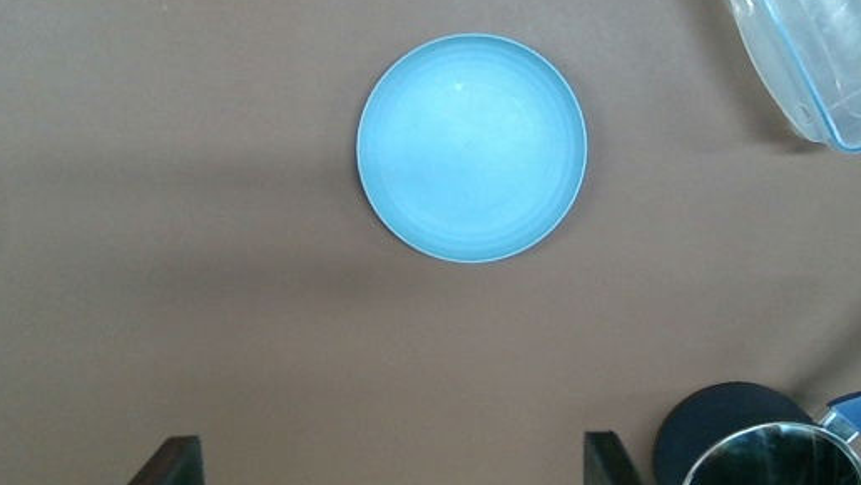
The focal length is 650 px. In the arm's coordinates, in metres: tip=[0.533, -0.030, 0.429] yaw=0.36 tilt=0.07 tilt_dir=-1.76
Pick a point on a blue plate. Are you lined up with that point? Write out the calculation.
Blue plate: pixel (473, 136)
Spot straight below the gripper: (440, 188)
Error right in the image: about 0.030 m
Error up in the image: about 0.046 m
Image right, in the arm's axes = (cos(yaw), sin(yaw)) = (cos(0.36), sin(0.36)) = (0.936, 0.352)
Image up, in the arm's axes = (-sin(yaw), cos(yaw)) = (-0.352, 0.936)
Move = error right * image right + error up * image up = 0.030 * (0.936, 0.352) + 0.046 * (-0.352, 0.936) = (0.012, 0.054) m
Goal = tip + move = (0.533, -0.030) + (0.012, 0.054) = (0.545, 0.024) m
Distance to move = sqrt(0.012^2 + 0.054^2) = 0.055 m
Lined up (within 0.02 m)? 0.055 >= 0.02, so no
